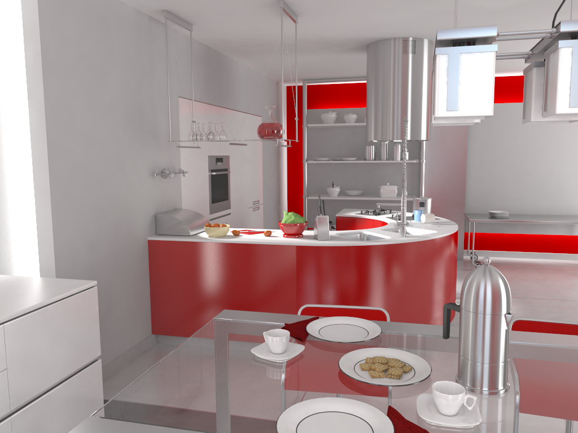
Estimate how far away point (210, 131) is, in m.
3.845
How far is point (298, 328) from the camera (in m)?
1.469
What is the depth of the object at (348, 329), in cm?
143.4
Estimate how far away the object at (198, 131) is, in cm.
394.4
